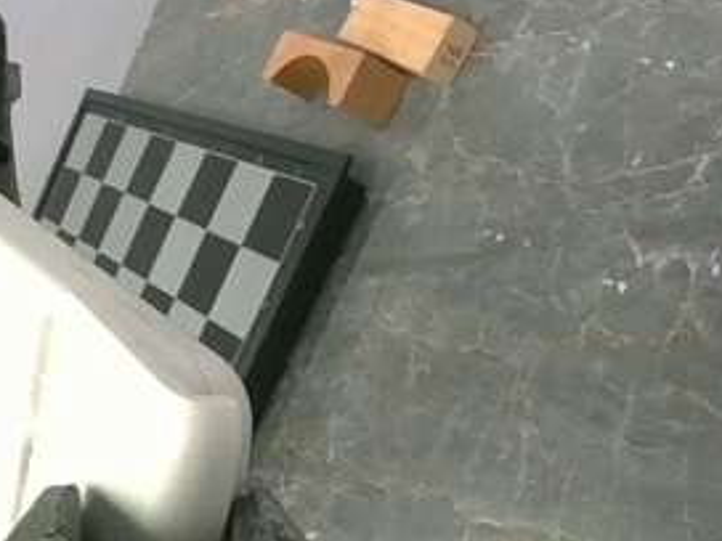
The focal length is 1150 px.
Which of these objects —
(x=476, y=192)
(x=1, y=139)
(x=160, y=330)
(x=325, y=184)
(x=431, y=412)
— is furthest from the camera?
(x=325, y=184)

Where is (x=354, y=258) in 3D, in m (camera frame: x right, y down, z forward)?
(-0.004, -0.004, 0.481)

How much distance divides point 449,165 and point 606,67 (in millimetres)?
71

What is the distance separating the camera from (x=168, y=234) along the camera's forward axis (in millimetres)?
567

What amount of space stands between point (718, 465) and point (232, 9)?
0.420 m

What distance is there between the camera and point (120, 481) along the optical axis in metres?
0.140

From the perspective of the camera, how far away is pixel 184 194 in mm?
568

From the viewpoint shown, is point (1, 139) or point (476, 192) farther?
point (476, 192)

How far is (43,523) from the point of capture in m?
0.122

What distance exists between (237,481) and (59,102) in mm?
702

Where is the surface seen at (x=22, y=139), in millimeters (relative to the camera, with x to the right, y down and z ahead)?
(-238, -93, 789)

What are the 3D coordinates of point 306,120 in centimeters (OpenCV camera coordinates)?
(-2.7, -6.9, 54.6)

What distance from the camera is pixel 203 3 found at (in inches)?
27.02

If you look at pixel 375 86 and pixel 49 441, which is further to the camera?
pixel 375 86

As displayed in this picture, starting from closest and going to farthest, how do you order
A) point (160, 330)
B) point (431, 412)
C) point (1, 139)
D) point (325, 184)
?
point (160, 330), point (1, 139), point (431, 412), point (325, 184)

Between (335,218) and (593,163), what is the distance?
4.77 inches

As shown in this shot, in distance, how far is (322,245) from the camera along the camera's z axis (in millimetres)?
482

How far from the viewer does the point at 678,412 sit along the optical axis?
1.110 ft

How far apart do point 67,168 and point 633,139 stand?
41.2 cm

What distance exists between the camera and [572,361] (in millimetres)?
373

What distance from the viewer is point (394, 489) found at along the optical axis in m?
0.411

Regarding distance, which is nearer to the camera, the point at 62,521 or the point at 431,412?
the point at 62,521

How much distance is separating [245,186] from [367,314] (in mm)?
102
